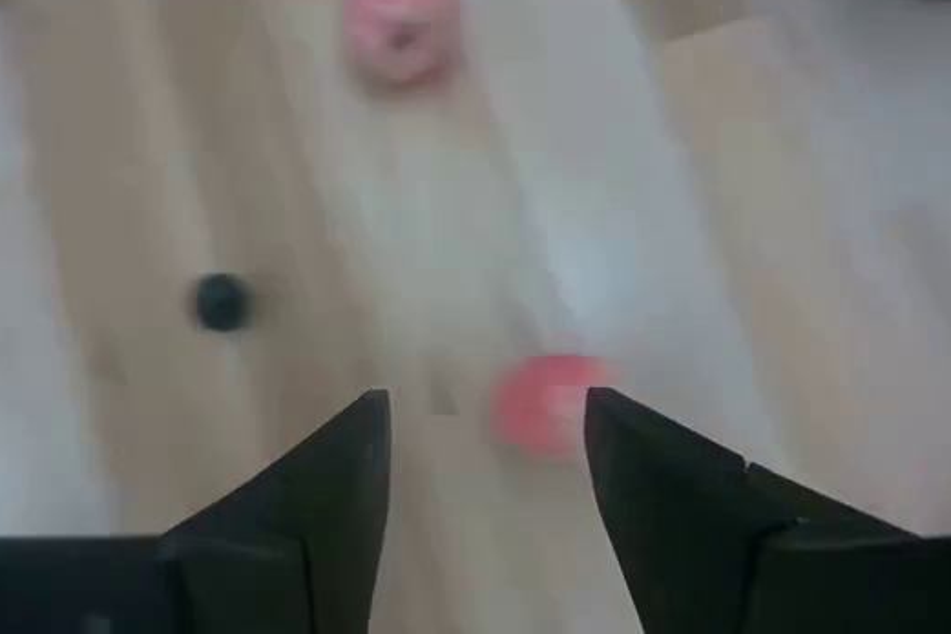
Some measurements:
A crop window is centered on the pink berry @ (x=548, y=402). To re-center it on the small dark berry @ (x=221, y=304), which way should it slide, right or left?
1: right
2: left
2
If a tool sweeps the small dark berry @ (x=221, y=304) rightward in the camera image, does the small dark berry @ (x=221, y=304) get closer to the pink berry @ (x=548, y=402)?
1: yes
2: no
1
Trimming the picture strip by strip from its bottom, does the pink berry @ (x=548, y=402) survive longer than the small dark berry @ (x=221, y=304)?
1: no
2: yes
1
